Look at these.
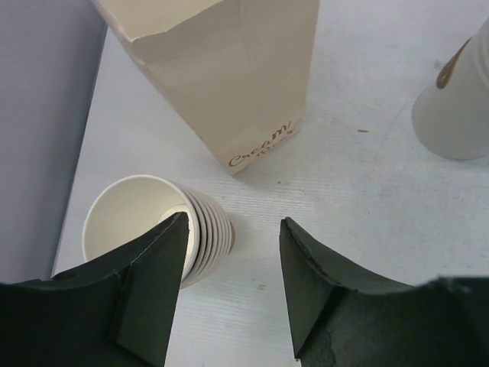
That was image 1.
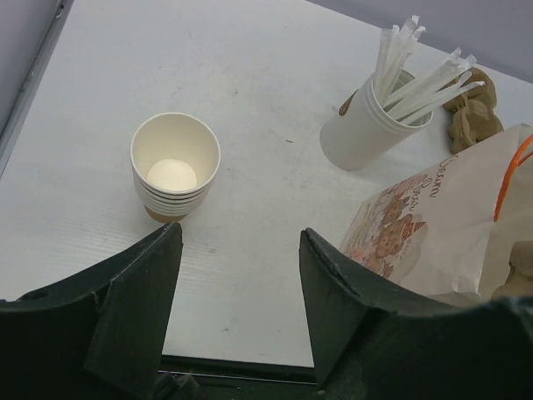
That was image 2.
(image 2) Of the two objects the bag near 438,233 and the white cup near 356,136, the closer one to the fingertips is the bag.
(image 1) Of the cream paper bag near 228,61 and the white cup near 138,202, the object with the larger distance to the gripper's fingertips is the white cup.
